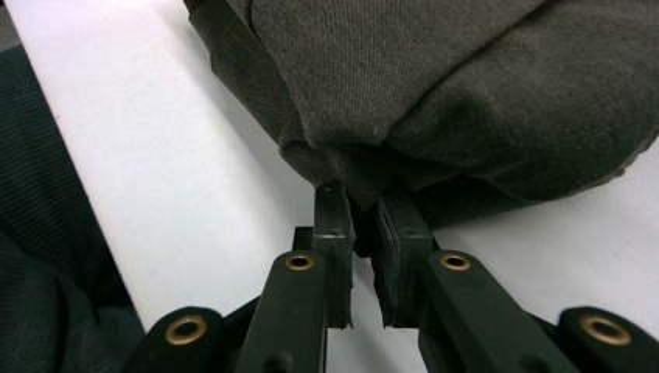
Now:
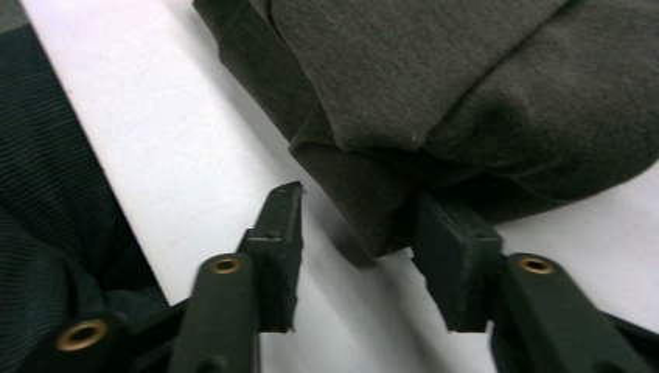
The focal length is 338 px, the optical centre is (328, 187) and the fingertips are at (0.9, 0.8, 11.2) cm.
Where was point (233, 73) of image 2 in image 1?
[224, 82]
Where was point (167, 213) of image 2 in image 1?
[148, 241]
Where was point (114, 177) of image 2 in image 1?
[98, 205]
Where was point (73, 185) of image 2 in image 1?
[67, 202]
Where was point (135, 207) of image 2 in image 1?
[118, 235]
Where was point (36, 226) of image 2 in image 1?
[30, 242]
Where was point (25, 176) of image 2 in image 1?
[19, 194]
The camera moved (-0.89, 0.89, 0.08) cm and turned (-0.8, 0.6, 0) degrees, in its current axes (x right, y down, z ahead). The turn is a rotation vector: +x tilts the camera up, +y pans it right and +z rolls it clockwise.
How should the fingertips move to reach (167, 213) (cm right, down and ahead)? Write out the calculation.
Match in image 1: (148, 241)
Lens distortion: small
Corrected for the turn = (148, 241) rotated by (0.8, -0.6, 0) degrees = (144, 236)
Shift in x = 144 - 167 = -23 px
Pixels from centre = 144 - 328 = -184 px
Depth = (focal length * move right - pixels from centre * move ahead) / shift = (338 * (-0.89) - (-184) * 0.08) / (-23) = (-300.82 - (-14.72)) / (-23) = -286.1 / (-23) = 12.4 cm
Right of the camera = (x - centre x) * depth / focal length = (167 - 328) * 12.4 / 338 = -5.9 cm
Down from the camera = (y - centre y) * depth / focal length = (213 - 187) * 12.4 / 338 = 1.0 cm
Offset = (right, down, depth) - fingertips = (-5.9, 1.0, 12.4) - (0.9, 0.8, 11.2) = (-6.8, 0.2, 1.2) cm
Would closing now pinch that exact spot? no
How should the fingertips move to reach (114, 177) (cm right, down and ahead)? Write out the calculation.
Match in image 1: (98, 205)
Lens distortion: small
Corrected for the turn = (98, 205) rotated by (0.8, -0.6, 0) degrees = (93, 200)
Shift in y = 200 - 177 = 23 px
Pixels from centre = 200 - 187 = 13 px
Depth = (focal length * move down - pixels from centre * move ahead) / shift = (338 * 0.89 - 13 * 0.08) / 23 = (300.82 - 1.04) / 23 = 299.78 / 23 = 13.0 cm
Right of the camera = (x - centre x) * depth / focal length = (114 - 328) * 13.0 / 338 = -8.2 cm
Down from the camera = (y - centre y) * depth / focal length = (177 - 187) * 13.0 / 338 = -0.4 cm
Offset = (right, down, depth) - fingertips = (-8.2, -0.4, 13.0) - (0.9, 0.8, 11.2) = (-9.1, -1.2, 1.8) cm
Would closing now pinch that exact spot? no
